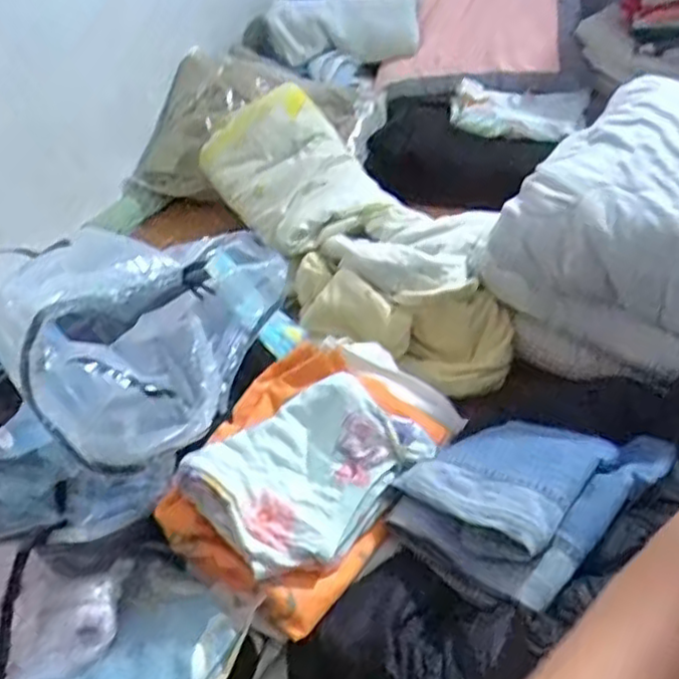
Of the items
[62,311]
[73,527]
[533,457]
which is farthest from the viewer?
[533,457]

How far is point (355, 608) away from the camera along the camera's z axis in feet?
2.112

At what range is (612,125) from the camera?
0.925 m

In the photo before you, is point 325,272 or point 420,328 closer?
point 420,328

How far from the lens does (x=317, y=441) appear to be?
0.741 metres

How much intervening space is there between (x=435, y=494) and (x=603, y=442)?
0.612 ft

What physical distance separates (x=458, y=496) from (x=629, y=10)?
1.026 metres

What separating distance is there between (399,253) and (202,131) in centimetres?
63.0

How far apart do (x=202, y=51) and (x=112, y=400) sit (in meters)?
1.157

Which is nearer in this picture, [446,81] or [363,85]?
[446,81]

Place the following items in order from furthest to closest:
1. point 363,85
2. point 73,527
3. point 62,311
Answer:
point 363,85
point 73,527
point 62,311

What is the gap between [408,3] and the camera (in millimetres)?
1660

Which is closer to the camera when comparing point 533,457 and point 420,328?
point 533,457

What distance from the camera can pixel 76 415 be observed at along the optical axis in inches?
19.26

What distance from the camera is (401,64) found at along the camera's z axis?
1473 mm

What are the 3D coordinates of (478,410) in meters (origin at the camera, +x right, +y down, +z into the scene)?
(0.182, 0.093, 0.934)

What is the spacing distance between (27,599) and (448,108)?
111.5cm

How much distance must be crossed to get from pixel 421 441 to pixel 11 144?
0.915 m

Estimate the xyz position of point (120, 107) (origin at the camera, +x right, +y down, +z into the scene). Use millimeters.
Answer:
(-419, -442, 1358)

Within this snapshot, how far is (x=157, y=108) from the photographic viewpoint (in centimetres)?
142.4

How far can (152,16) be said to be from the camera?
137.5 cm

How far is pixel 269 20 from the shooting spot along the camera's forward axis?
1.535 metres

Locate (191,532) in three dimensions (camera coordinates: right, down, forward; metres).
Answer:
(-0.137, 0.178, 0.656)
